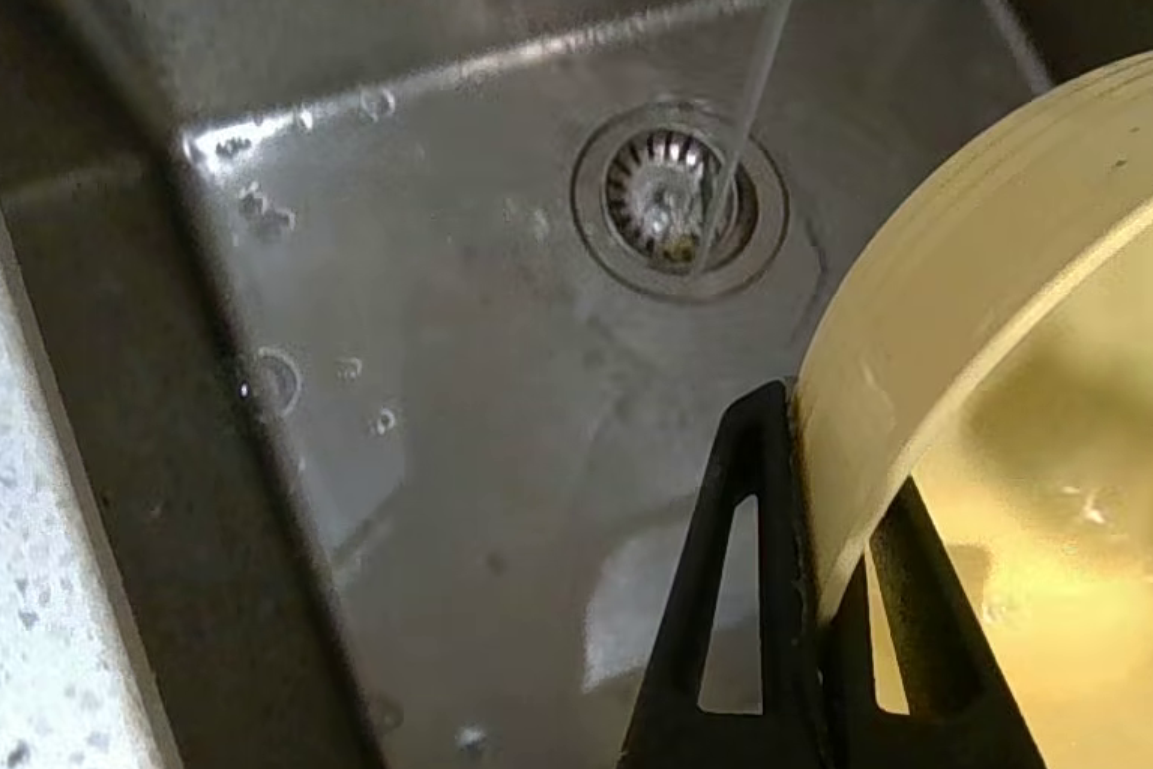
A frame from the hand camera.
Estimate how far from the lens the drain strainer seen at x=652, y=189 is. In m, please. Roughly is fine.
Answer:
0.54 m
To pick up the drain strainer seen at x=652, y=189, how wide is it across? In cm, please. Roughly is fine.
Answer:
12 cm
